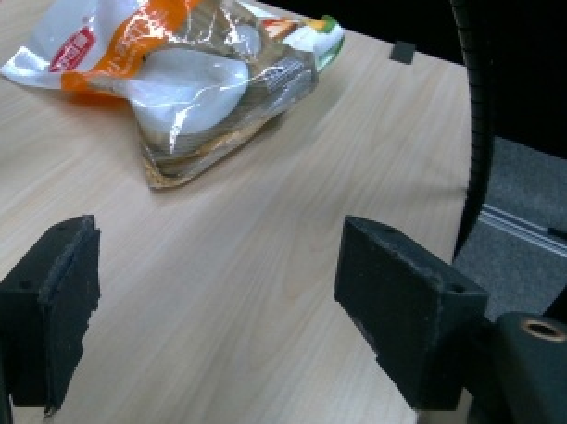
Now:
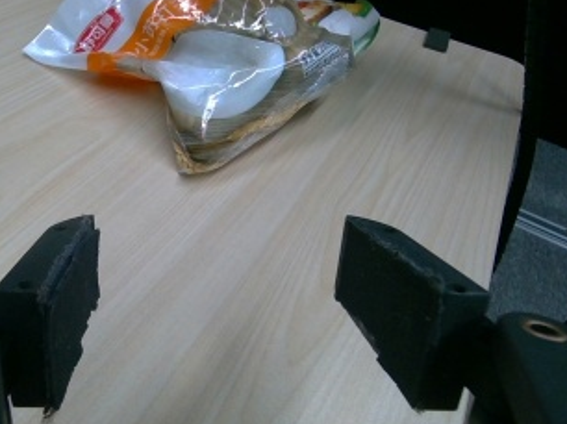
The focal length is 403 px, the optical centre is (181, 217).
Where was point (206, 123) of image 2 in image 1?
[174, 138]
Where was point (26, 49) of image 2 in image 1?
[2, 69]
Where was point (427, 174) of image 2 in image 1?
[389, 183]
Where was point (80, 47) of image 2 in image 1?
[55, 66]
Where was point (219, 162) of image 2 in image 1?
[188, 176]
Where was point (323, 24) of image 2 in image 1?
[287, 41]
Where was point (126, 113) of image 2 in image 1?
[99, 130]
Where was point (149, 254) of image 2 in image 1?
[118, 267]
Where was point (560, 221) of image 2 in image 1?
[540, 222]
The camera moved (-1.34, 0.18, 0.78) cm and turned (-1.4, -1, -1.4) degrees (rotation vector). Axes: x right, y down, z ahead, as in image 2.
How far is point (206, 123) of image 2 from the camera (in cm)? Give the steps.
In image 1: (174, 138)
Lens distortion: small
With the camera's turn undone = (174, 138) rotated by (1.4, 1, 1.4) degrees = (183, 128)
Shift in x = 183 − 206 = -23 px
Pixels from centre = 183 − 181 = 2 px
Depth = (focal length × move right − pixels from centre × move ahead) / shift = (403 × (-1.34) − 2 × 0.78) / (-23) = (-540.02 − 1.56) / (-23) = -541.58 / (-23) = 23.5 cm
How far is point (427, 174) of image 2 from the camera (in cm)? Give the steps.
In image 1: (389, 183)
Lens distortion: small
With the camera's turn undone = (389, 183) rotated by (1.4, 1, 1.4) degrees = (399, 178)
Shift in x = 399 − 427 = -28 px
Pixels from centre = 399 − 181 = 218 px
Depth = (focal length × move right − pixels from centre × move ahead) / shift = (403 × (-1.34) − 218 × 0.78) / (-28) = (-540.02 − 170.04) / (-28) = -710.06 / (-28) = 25.4 cm
